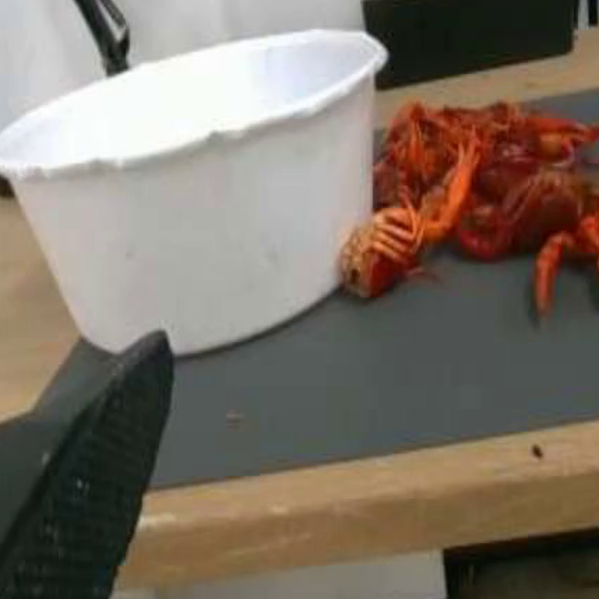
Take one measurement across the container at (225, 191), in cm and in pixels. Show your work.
True span ≈ 18.0 cm
Edge pixels: (44, 254), (372, 140)
Apparent span = sqrt((372 - 44)^2 + (254 - 140)^2) = 347 px
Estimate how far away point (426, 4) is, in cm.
74.0
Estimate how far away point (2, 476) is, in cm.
8.2
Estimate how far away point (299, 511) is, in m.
0.264
